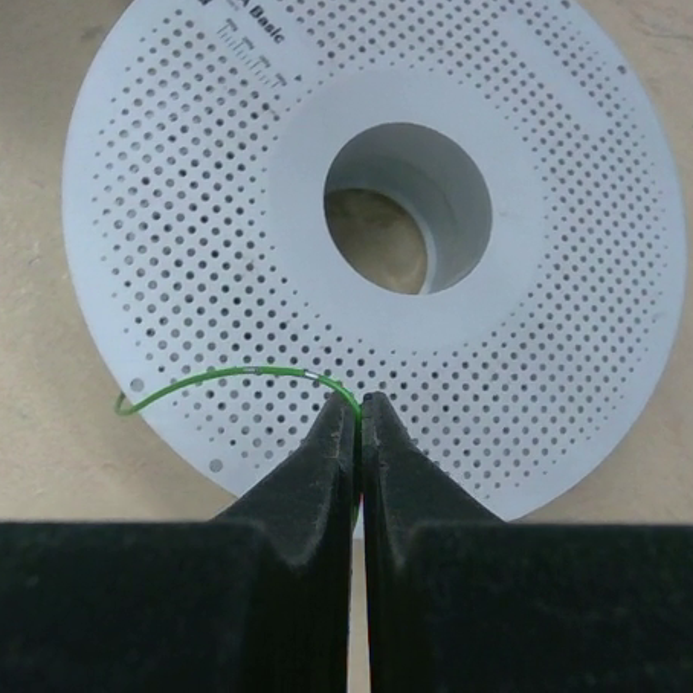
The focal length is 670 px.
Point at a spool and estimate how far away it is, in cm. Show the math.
Position in the image: (422, 83)
Edges: (79, 101), (682, 294)
Size in the image = √((682 - 79)² + (294 - 101)²) = 633 px
True size ≈ 19.6 cm
Distance = focal length · true size / size in the image = 670 · 19.6 / 633 = 20.7 cm
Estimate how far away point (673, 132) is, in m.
0.31
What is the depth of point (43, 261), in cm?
23.7
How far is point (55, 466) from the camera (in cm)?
23.0
